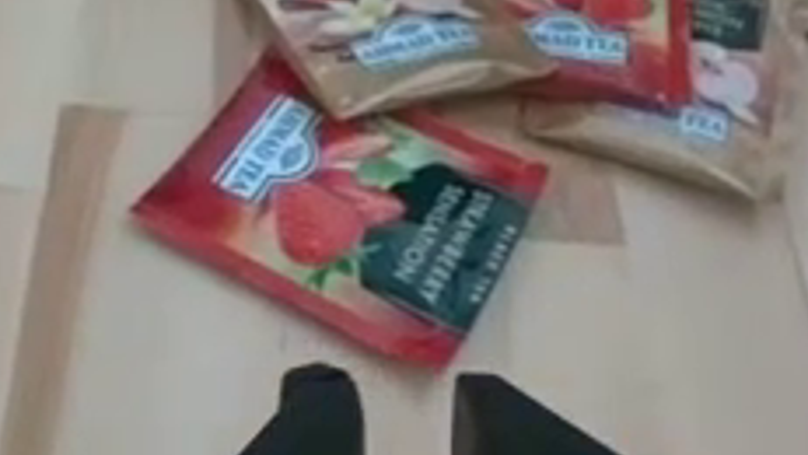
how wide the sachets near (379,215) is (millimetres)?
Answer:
74 millimetres.
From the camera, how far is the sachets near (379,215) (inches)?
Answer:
10.0 inches.
